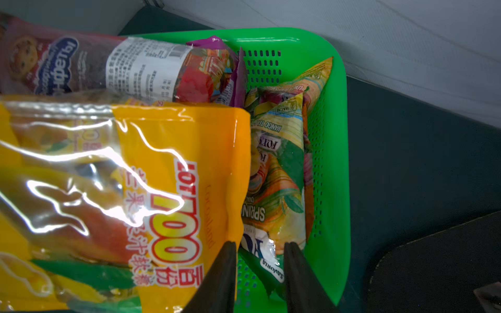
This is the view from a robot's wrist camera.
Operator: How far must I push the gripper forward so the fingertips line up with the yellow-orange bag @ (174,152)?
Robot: Approx. 2.2cm.
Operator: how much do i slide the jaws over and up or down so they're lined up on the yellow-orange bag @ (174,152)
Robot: 4.3cm left, 4.7cm up.
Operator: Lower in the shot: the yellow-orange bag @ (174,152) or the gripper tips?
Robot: The gripper tips.
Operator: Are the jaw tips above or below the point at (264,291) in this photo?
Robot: Above.
